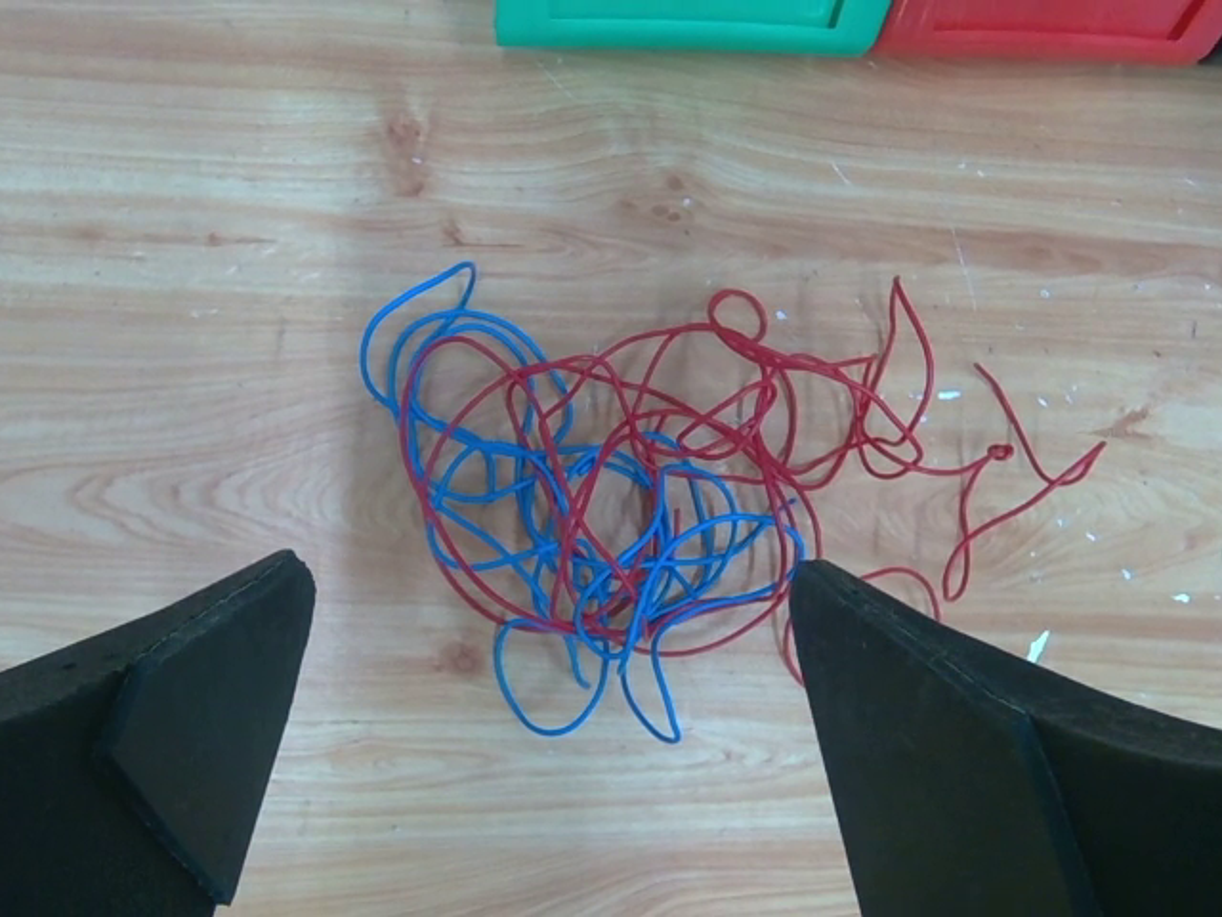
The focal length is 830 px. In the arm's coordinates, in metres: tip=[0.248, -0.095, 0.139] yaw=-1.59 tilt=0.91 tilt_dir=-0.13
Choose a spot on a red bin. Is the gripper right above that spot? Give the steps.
Red bin: at (1079, 37)
Going straight down, the gripper lands at: (502, 532)
Offset right in the picture ≈ 0.183 m
Offset up in the picture ≈ 0.167 m
Picture right, in the arm's axes = (cos(yaw), sin(yaw)) = (cos(-1.59), sin(-1.59)) = (-0.019, -1.000)
Picture up, in the arm's axes = (-sin(yaw), cos(yaw)) = (1.000, -0.019)
Move = offset right × picture right + offset up × picture up = 0.183 × (-0.019, -1.000) + 0.167 × (1.000, -0.019) = (0.164, -0.186) m
New position = tip + move = (0.248, -0.095) + (0.164, -0.186) = (0.412, -0.281) m
Length of the move = √(0.164² + (-0.186)²) = 0.248 m
Lined up (within 0.02 m)? 0.248 ≥ 0.02, so no
